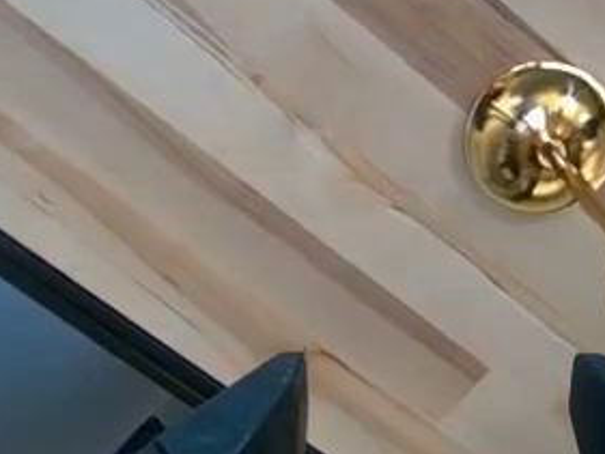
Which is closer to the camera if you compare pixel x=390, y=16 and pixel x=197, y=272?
pixel x=390, y=16
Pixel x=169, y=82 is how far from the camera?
32 cm
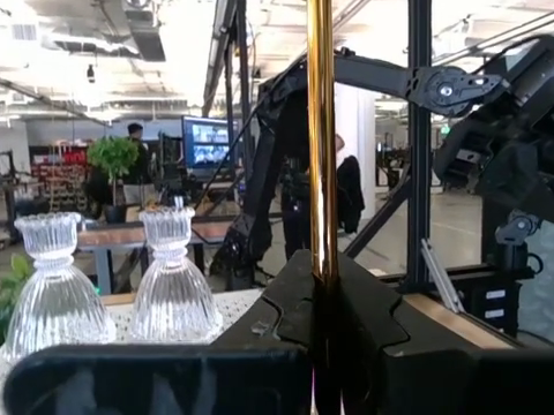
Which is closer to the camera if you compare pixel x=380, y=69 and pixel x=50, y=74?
pixel x=380, y=69
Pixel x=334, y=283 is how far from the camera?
8 cm
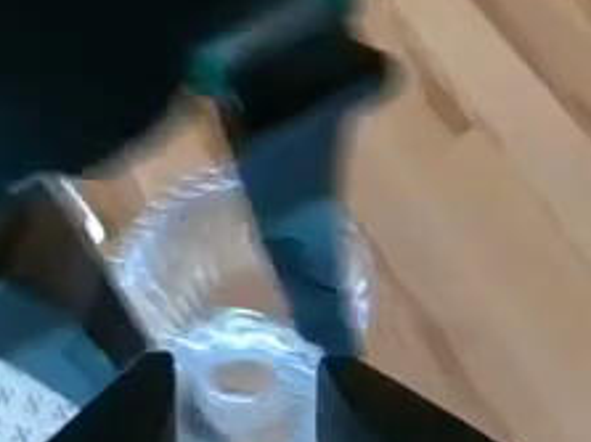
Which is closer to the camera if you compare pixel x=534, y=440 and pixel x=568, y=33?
pixel x=534, y=440
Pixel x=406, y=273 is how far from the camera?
46 cm
